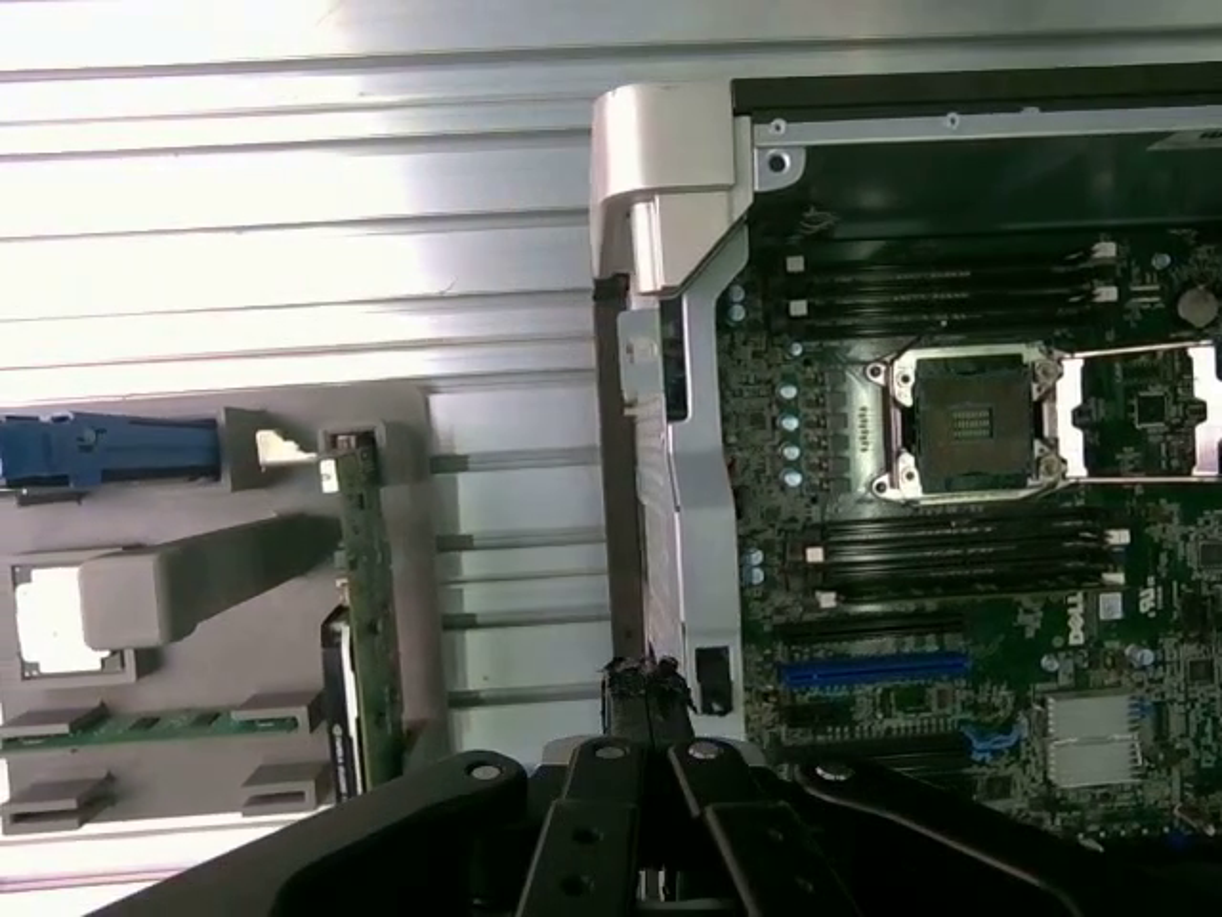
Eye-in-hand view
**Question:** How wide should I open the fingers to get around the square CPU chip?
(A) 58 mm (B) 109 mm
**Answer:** A

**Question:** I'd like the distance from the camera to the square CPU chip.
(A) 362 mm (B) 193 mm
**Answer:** A

